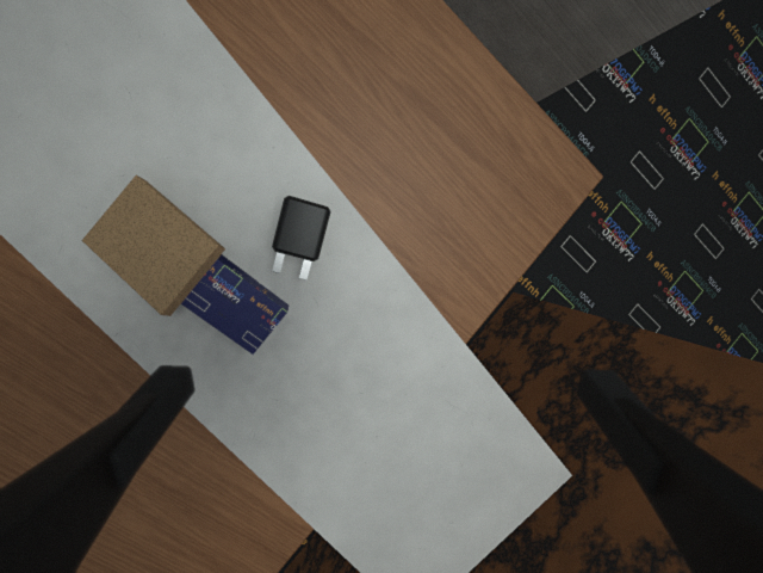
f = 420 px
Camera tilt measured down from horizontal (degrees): 77 degrees
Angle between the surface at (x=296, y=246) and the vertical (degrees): 89 degrees
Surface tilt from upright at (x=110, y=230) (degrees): 66 degrees
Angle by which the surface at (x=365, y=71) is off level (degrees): 0 degrees
